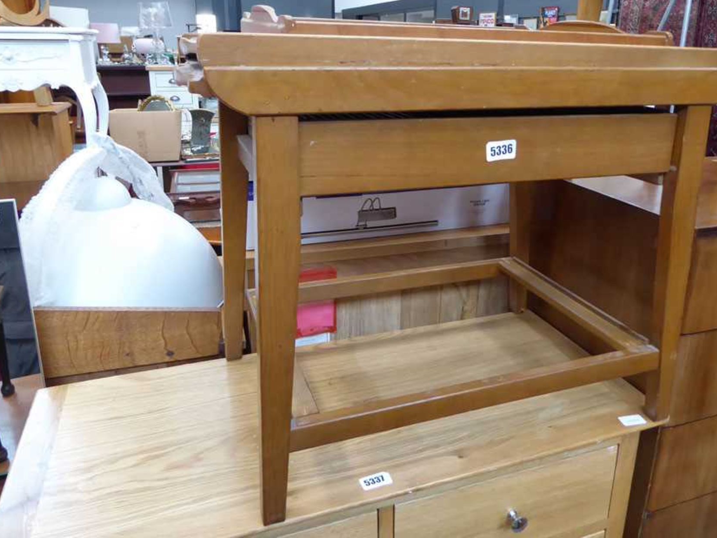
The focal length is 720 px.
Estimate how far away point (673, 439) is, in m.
1.147
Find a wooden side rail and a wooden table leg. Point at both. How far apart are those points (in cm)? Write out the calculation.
Wooden side rail: pixel (462, 89), depth ~ 81.1 cm
Wooden table leg: pixel (278, 300), depth ~ 82.2 cm
Difference across the image ~ 31.7 cm
Depth difference = 82.2 - 81.1 = 1.1 cm
Straight-line distance = sqrt(difference across the image**2 + depth difference**2) = sqrt(31.7**2 + 1.1**2) = 31.7 cm
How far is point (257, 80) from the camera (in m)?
0.738
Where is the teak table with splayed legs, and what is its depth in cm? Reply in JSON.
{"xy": [446, 145], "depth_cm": 83.9}
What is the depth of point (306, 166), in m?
0.792
